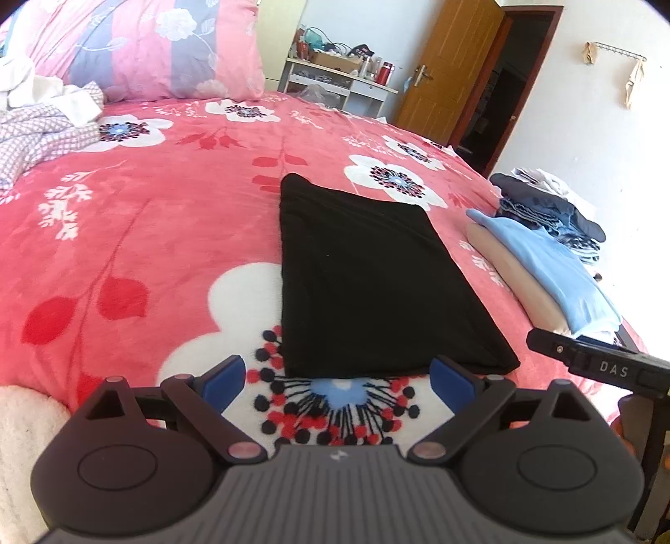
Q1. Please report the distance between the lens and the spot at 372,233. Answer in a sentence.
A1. In camera coordinates, the spot at 372,233 has a depth of 0.356m.

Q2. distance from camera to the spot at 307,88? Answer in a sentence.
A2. From where the picture was taken, the spot at 307,88 is about 1.828m away.

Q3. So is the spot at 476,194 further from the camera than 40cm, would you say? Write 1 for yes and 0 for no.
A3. 1

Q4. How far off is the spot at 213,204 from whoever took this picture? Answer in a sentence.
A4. In this image, the depth of the spot at 213,204 is roughly 0.344m.

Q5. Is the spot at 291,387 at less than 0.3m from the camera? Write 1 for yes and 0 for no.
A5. 1

